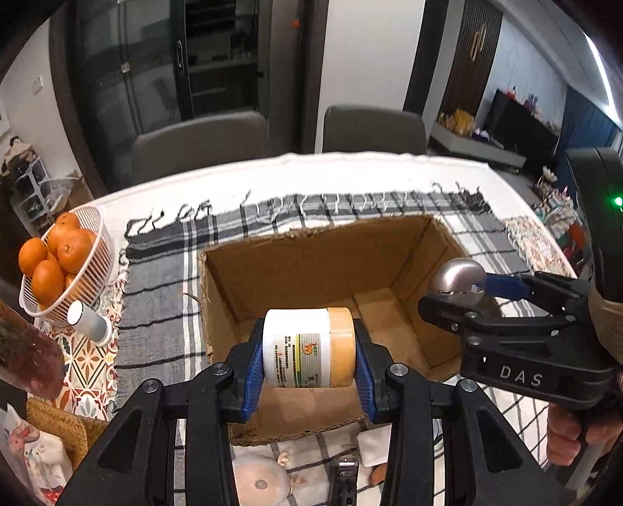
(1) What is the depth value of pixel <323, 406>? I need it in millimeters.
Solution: 238 mm
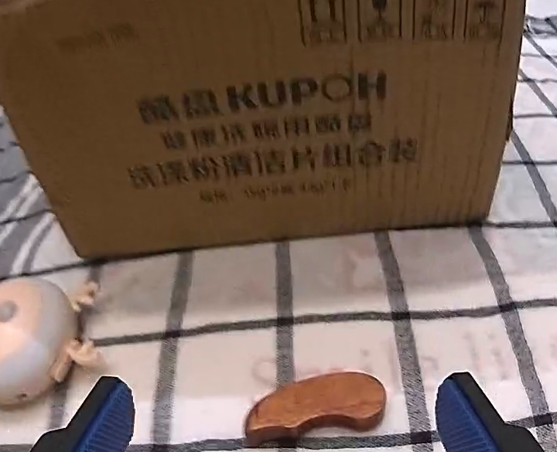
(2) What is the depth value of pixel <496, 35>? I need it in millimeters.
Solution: 168 mm
